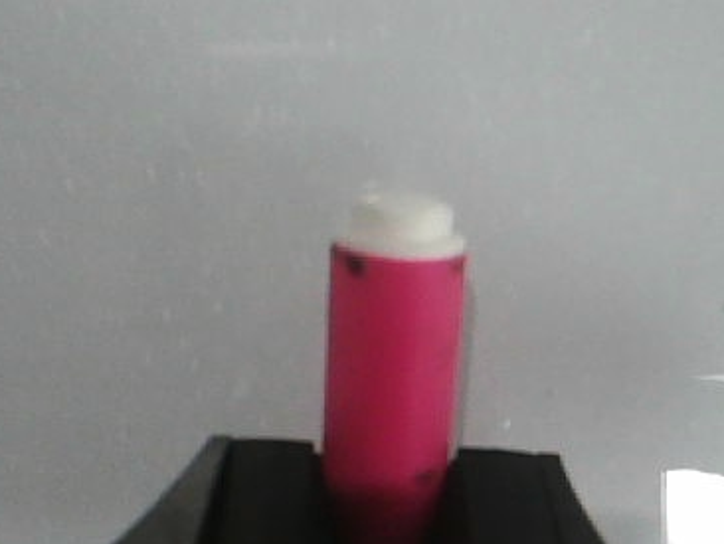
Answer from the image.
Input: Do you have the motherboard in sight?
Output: no
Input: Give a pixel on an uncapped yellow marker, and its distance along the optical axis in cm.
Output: not in frame
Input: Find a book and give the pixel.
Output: no book in view
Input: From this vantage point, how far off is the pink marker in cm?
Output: 10 cm
